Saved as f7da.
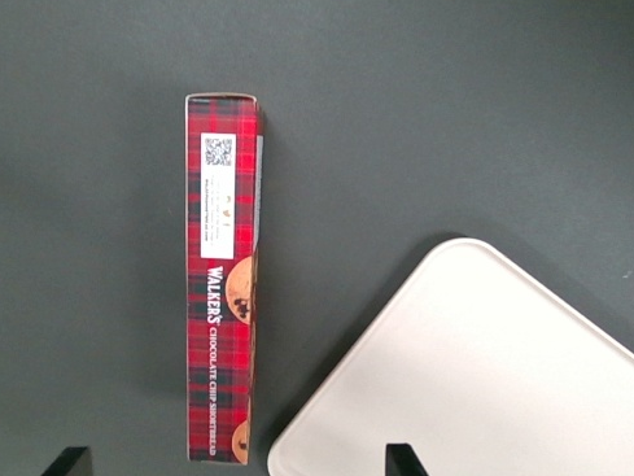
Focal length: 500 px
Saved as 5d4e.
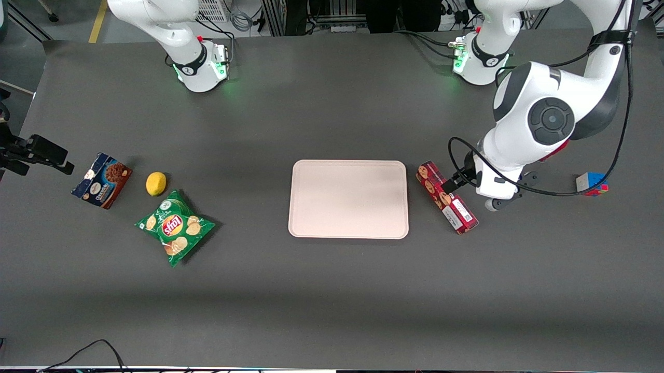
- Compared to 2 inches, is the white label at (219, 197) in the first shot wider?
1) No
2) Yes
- 1
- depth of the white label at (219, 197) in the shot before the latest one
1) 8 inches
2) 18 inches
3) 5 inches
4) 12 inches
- 4
